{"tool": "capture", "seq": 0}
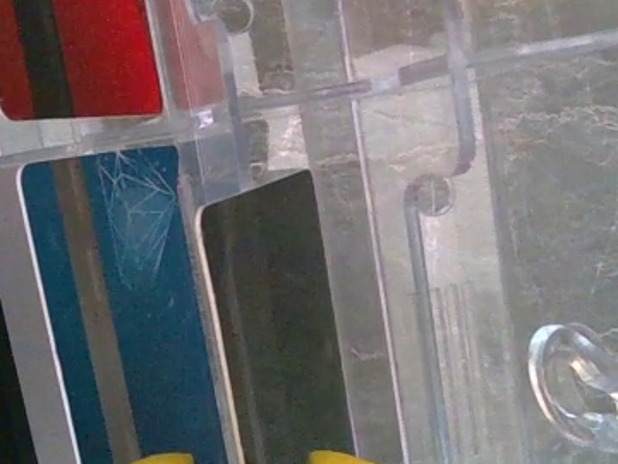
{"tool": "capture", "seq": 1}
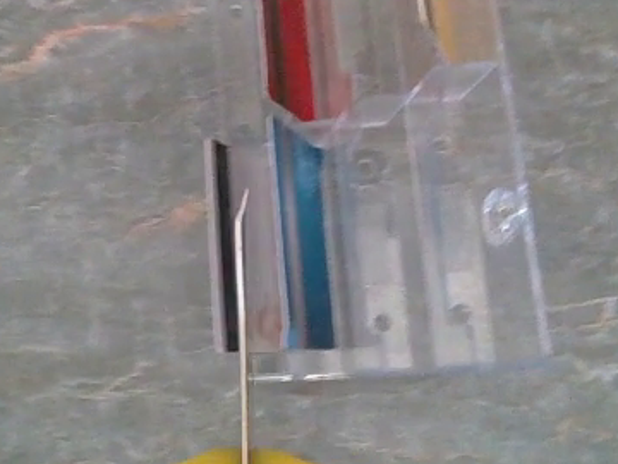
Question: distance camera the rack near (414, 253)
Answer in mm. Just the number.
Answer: 312

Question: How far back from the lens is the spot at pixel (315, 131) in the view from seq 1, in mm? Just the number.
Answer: 298

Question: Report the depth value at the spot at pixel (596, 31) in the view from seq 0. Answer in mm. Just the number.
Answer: 183

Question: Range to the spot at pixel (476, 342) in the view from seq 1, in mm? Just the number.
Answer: 306

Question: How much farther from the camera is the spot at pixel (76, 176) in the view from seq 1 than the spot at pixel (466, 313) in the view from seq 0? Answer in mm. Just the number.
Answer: 128

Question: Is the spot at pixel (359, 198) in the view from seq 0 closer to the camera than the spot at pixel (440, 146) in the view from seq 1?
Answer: yes

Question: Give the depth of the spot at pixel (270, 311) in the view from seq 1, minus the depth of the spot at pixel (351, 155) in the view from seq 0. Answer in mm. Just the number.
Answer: 114

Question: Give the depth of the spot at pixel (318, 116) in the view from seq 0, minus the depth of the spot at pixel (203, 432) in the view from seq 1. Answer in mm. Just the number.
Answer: -122

